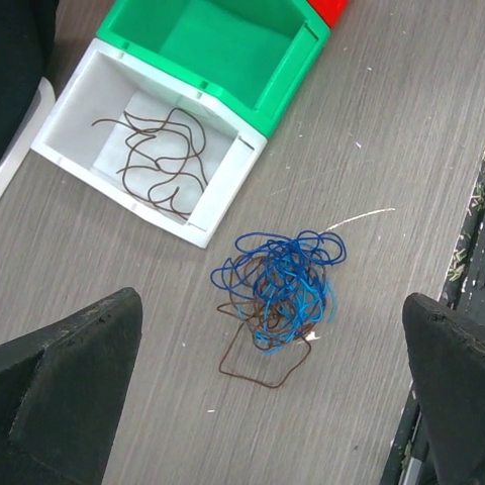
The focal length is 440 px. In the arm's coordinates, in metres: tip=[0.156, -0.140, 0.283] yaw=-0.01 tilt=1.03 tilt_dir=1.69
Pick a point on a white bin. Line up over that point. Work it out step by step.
White bin: pixel (115, 85)
Spot straight below the gripper: (332, 304)
Gap right in the image ≈ -0.208 m
Gap up in the image ≈ 0.218 m
Image right, in the arm's axes = (cos(yaw), sin(yaw)) = (cos(-0.01), sin(-0.01)) = (1.000, -0.010)
Image up, in the arm's axes = (-sin(yaw), cos(yaw)) = (0.010, 1.000)
Move = gap right × image right + gap up × image up = -0.208 × (1.000, -0.010) + 0.218 × (0.010, 1.000) = (-0.206, 0.220) m
New position = tip + move = (0.156, -0.140) + (-0.206, 0.220) = (-0.050, 0.080) m
Distance to move = √((-0.206)² + 0.220²) = 0.301 m
Lined up before the move (within 0.02 m)? 0.301 ≥ 0.02, so no
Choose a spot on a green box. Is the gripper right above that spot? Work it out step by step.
Green box: pixel (237, 47)
Spot straight below the gripper: (332, 304)
Gap right in the image ≈ -0.093 m
Gap up in the image ≈ 0.267 m
Image right, in the arm's axes = (cos(yaw), sin(yaw)) = (cos(-0.01), sin(-0.01)) = (1.000, -0.010)
Image up, in the arm's axes = (-sin(yaw), cos(yaw)) = (0.010, 1.000)
Move = gap right × image right + gap up × image up = -0.093 × (1.000, -0.010) + 0.267 × (0.010, 1.000) = (-0.090, 0.268) m
New position = tip + move = (0.156, -0.140) + (-0.090, 0.268) = (0.066, 0.128) m
Distance to move = √((-0.090)² + 0.268²) = 0.283 m
Lined up (within 0.02 m)? 0.283 ≥ 0.02, so no
